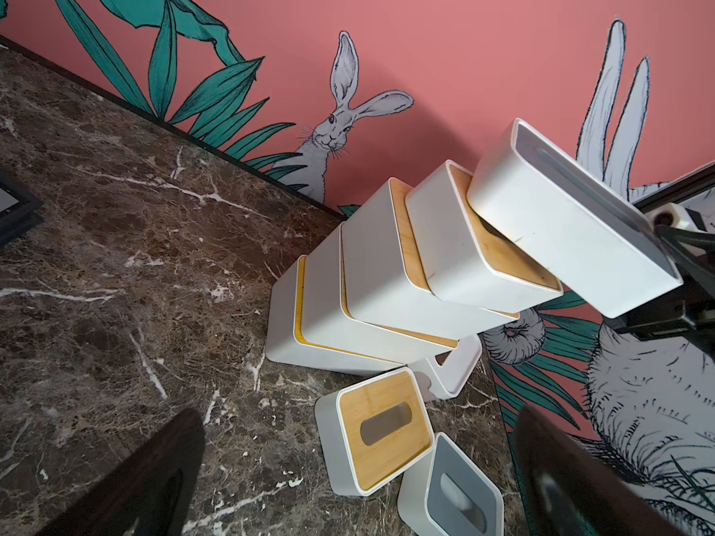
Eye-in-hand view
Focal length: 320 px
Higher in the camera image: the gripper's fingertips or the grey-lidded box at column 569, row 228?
the grey-lidded box at column 569, row 228
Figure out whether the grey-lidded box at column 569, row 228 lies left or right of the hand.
right
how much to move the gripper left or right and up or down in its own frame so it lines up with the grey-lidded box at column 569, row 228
right by 17.9 cm and down by 2.2 cm
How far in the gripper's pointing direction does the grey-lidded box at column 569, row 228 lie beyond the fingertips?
about 18.1 cm
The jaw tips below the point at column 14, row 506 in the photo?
no
